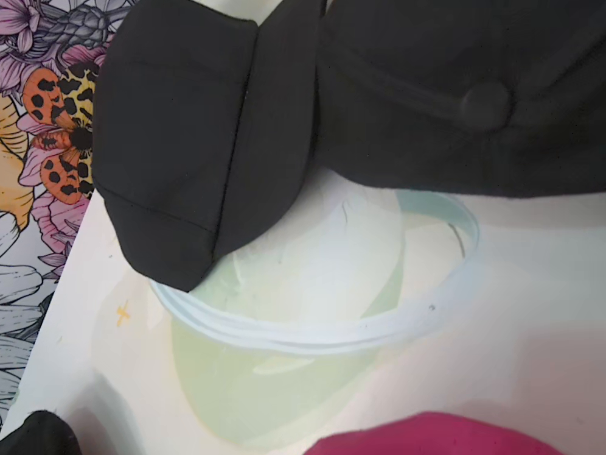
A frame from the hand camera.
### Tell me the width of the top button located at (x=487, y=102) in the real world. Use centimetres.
1.6 centimetres.

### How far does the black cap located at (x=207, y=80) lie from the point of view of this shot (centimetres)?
25.4 centimetres.

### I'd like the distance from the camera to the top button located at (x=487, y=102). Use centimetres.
13.6 centimetres.

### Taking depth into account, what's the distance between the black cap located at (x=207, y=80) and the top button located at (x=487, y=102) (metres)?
0.187 metres.

